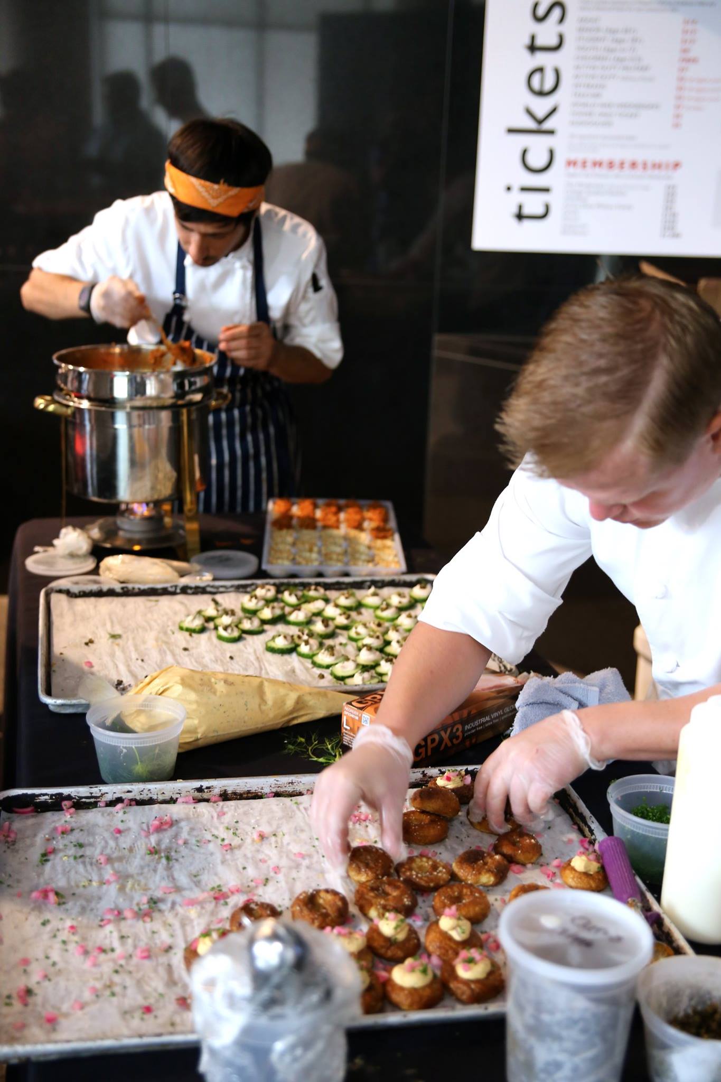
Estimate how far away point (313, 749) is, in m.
1.707
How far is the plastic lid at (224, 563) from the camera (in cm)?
259.2
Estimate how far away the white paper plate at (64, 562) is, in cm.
257.8
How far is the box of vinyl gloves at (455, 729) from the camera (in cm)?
169.9
